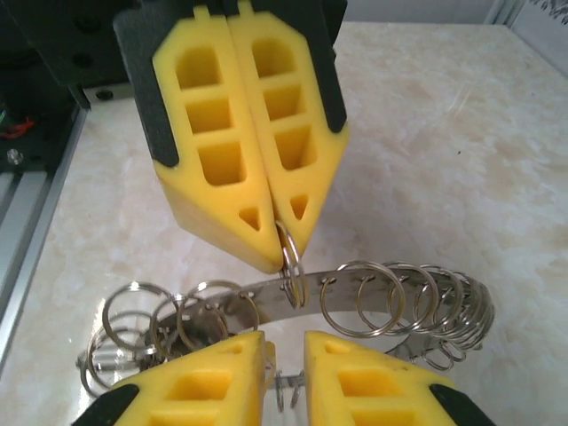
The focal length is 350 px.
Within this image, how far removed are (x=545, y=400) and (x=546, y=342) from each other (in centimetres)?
4.8

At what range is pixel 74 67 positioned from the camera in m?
0.106

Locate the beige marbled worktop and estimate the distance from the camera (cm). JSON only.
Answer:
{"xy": [426, 133], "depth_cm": 43.4}

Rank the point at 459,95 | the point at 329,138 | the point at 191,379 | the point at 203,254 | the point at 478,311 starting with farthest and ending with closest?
the point at 459,95, the point at 203,254, the point at 478,311, the point at 329,138, the point at 191,379

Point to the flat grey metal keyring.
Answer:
(255,289)

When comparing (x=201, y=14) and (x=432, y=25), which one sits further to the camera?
(x=432, y=25)

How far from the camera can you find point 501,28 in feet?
2.153

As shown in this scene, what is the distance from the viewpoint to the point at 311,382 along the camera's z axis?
77 mm

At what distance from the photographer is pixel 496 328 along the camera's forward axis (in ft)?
0.922

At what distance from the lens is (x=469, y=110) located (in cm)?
47.4

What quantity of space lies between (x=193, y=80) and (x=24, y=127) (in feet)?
1.235

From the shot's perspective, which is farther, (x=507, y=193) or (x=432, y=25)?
(x=432, y=25)

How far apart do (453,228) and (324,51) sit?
0.301 meters

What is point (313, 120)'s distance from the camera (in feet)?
0.296

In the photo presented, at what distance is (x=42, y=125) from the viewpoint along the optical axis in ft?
1.222

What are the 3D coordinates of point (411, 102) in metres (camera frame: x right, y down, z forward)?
(0.174, -0.156, 0.475)

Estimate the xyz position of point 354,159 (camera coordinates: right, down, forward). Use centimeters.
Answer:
(7.9, -6.5, 39.4)

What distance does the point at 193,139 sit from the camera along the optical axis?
0.083 m

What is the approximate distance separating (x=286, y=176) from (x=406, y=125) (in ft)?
1.312
